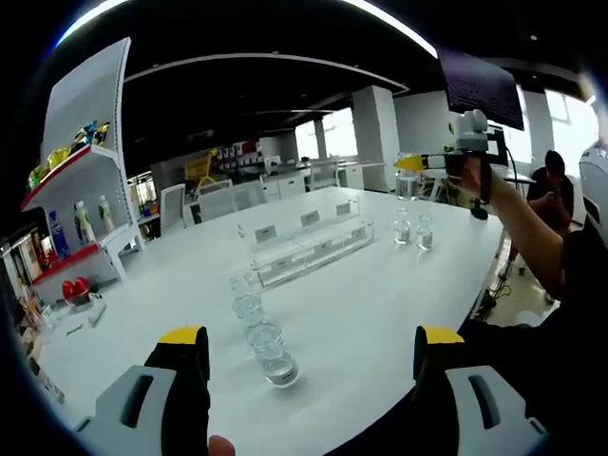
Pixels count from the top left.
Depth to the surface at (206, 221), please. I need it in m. 1.074 meters.
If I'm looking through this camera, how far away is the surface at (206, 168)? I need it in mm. 2348 millimeters.
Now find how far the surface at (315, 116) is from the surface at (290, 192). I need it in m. 3.996 meters.
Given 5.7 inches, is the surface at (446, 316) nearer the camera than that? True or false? False.
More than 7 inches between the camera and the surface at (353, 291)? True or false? True.
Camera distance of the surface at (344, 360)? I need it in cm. 23.0 centimeters.
